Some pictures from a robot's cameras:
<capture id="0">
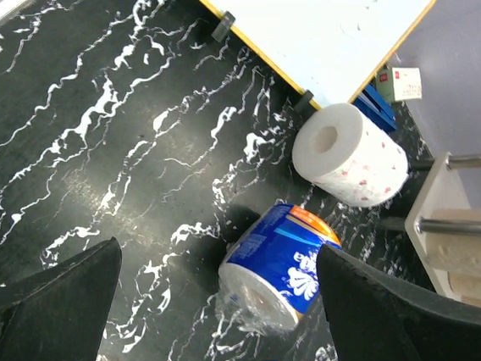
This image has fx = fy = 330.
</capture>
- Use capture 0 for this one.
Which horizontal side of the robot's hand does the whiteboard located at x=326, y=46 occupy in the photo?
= right
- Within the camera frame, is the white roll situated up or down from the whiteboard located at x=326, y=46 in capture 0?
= down
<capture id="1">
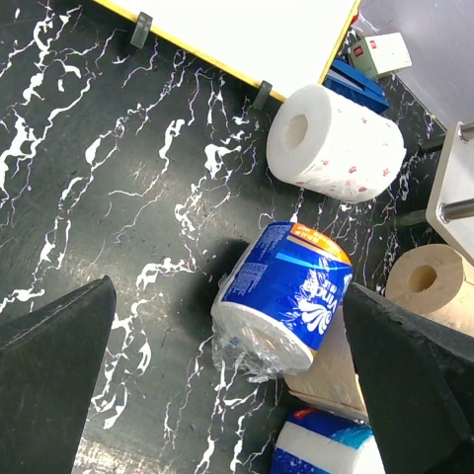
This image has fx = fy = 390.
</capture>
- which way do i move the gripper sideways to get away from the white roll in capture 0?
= left
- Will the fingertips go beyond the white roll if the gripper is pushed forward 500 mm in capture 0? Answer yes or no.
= yes
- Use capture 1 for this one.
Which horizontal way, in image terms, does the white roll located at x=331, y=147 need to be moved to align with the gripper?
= left
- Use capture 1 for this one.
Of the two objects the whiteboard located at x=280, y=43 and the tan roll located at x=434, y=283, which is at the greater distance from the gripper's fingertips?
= tan roll
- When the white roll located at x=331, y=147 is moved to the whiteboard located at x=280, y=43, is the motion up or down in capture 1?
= up
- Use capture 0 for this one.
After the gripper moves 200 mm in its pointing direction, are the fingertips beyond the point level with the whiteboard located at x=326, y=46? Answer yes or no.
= no
